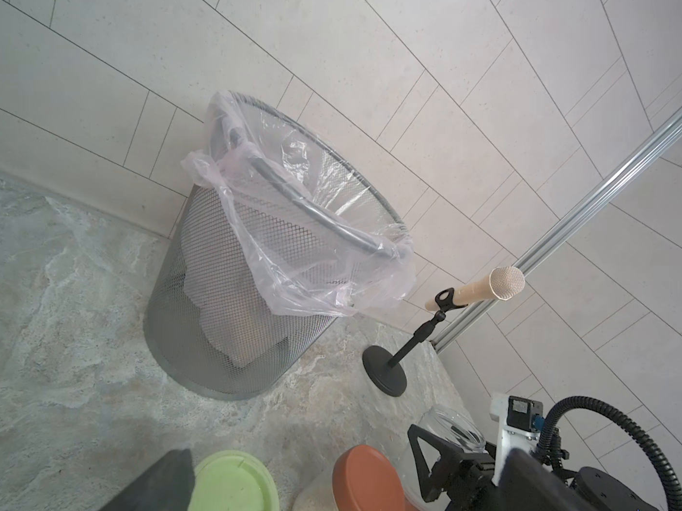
Input: In this picture, how far from the camera is pixel (501, 101) (cm)? Round it. Write numbers in words.
Output: Sixty-three centimetres
Input: please estimate depth for pixel (53, 377)
I need it in cm. Round it. Write numbers in words.
Output: Thirty-two centimetres
Input: So how far is pixel (501, 101) from pixel (53, 377) (cm)? Round it. Write numbers in words.
Output: Seventy-six centimetres
